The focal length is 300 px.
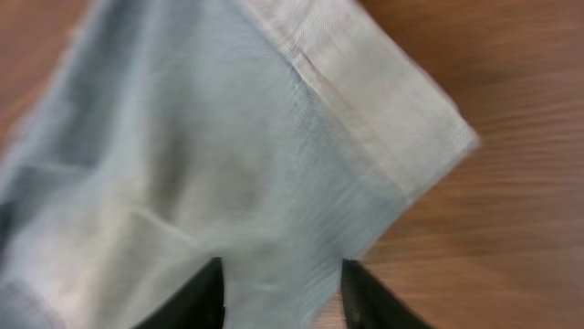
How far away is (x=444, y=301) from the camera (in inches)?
5.50

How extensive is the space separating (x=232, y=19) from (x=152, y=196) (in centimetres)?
11.5

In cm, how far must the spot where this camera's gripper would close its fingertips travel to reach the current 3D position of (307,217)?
5.6

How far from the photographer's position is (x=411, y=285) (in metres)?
0.144

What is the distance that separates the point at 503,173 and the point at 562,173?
0.064 feet

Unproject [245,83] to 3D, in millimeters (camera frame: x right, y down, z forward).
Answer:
(-22, -41, 151)

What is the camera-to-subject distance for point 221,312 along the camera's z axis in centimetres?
8.8

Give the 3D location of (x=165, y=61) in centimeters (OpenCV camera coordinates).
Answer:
(-7.0, -5.8, 16.7)

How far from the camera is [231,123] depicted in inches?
6.20

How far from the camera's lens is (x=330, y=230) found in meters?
0.147

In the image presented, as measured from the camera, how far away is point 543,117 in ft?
0.374

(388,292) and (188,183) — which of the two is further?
(188,183)

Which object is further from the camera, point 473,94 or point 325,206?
point 325,206

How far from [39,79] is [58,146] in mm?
52

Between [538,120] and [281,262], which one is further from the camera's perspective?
[281,262]

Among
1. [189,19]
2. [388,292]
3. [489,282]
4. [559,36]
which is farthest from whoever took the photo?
[189,19]

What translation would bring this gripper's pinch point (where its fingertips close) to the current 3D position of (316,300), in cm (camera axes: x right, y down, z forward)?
(1.5, 3.8, 6.2)

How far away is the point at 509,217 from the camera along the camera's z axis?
124mm

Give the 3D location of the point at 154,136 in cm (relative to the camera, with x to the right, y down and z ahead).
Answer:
(-8.1, -1.6, 17.8)

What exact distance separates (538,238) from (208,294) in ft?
0.435

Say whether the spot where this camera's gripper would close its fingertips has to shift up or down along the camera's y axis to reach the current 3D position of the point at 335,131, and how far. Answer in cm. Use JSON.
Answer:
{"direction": "up", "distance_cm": 5.0}

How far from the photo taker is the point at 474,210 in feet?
0.421

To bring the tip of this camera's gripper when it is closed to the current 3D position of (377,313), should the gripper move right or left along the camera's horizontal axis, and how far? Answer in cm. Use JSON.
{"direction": "right", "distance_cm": 1.8}

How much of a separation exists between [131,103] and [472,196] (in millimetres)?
193

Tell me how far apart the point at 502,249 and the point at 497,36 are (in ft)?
0.291

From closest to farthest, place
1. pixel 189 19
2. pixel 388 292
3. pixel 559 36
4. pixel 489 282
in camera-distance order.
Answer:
pixel 388 292 → pixel 559 36 → pixel 489 282 → pixel 189 19

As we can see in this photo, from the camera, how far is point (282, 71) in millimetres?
143
